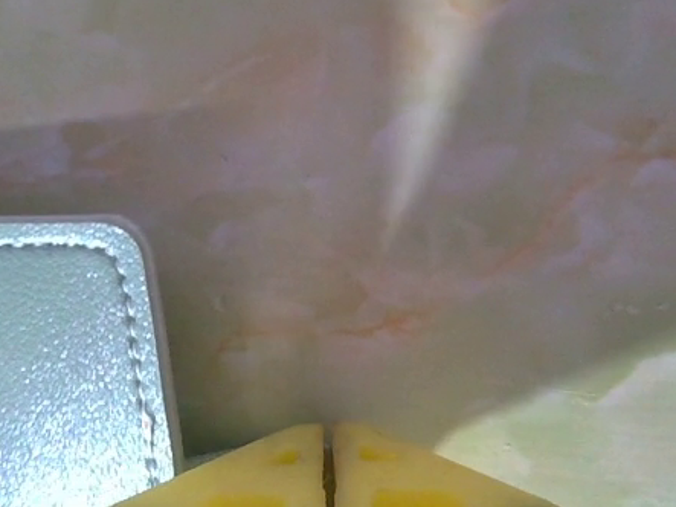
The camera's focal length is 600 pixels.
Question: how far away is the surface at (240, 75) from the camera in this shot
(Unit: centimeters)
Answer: 8.4 centimeters

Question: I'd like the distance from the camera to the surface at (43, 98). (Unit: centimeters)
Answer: 8.8 centimeters

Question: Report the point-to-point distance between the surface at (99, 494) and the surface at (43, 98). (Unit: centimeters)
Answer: 6.1 centimeters

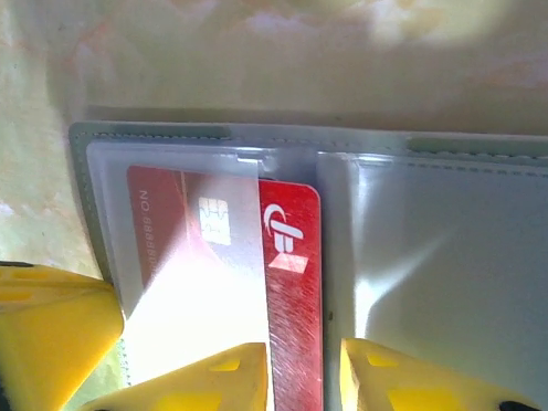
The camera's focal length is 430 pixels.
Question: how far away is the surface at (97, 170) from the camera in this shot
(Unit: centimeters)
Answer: 12.1 centimeters

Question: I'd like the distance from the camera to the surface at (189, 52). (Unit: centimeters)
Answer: 10.5 centimeters

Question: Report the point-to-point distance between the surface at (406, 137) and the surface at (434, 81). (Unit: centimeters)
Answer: 1.1 centimeters

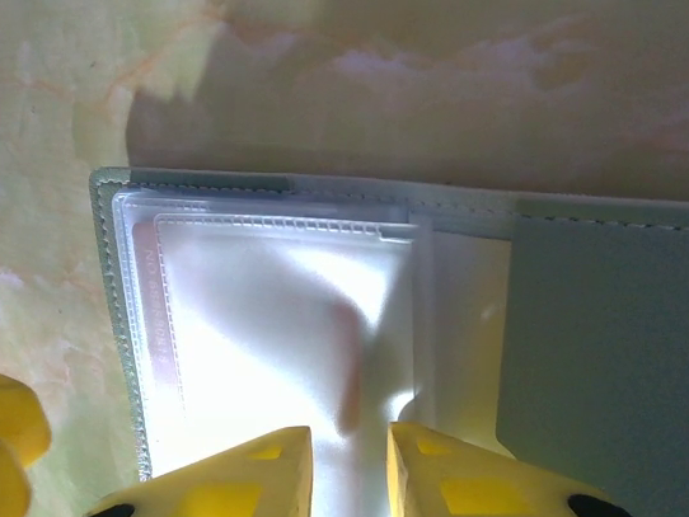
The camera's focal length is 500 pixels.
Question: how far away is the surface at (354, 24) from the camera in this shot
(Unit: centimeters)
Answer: 8.5 centimeters

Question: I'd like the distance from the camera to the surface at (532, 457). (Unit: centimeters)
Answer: 8.5 centimeters

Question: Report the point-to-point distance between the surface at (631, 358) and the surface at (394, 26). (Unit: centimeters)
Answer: 6.4 centimeters

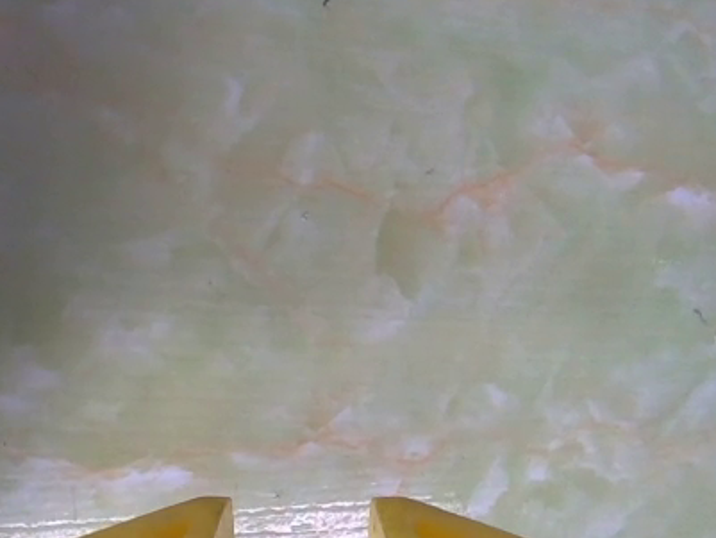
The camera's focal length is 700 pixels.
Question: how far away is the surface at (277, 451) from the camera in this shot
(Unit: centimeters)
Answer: 15.5 centimeters

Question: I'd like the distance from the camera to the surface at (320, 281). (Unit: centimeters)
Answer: 15.5 centimeters

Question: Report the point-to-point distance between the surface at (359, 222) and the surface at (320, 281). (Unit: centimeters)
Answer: 1.6 centimeters

